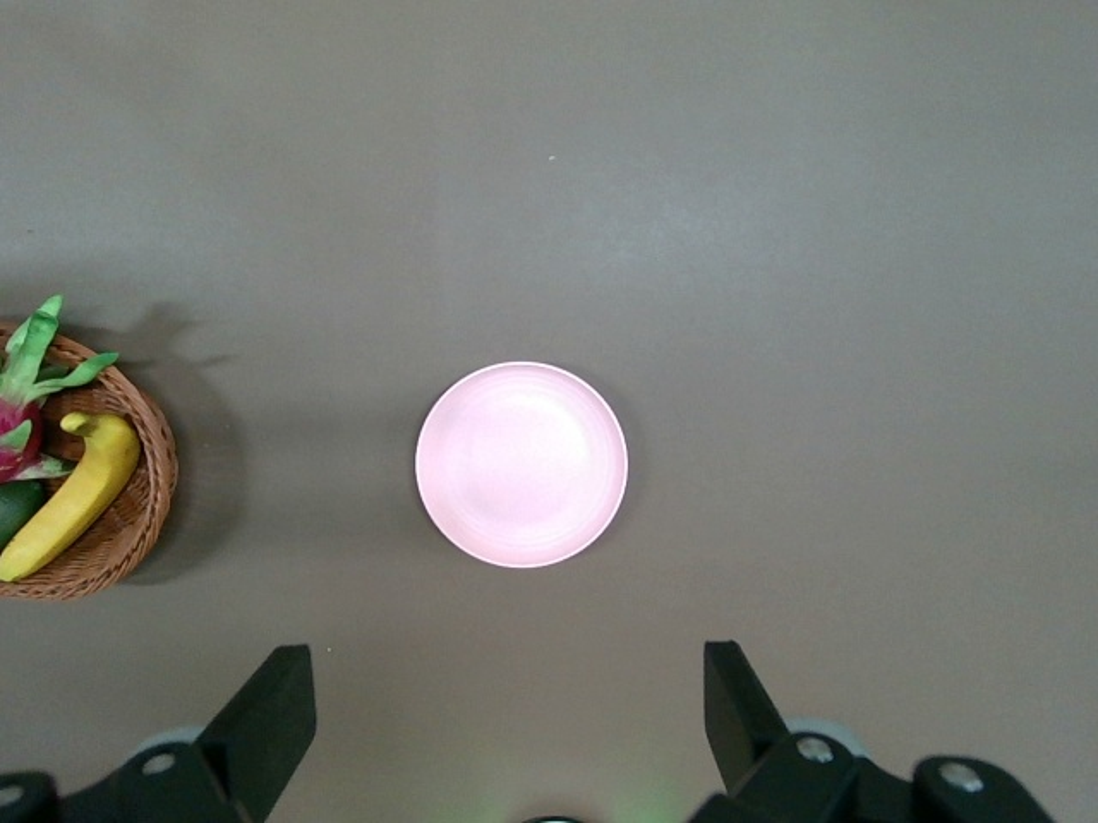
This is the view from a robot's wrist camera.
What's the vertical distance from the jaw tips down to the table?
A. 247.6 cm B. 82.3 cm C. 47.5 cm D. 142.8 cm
C.
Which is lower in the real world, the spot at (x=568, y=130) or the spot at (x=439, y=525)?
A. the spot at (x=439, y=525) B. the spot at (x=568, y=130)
B.
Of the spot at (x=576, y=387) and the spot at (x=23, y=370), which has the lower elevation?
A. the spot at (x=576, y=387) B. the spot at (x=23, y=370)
A.
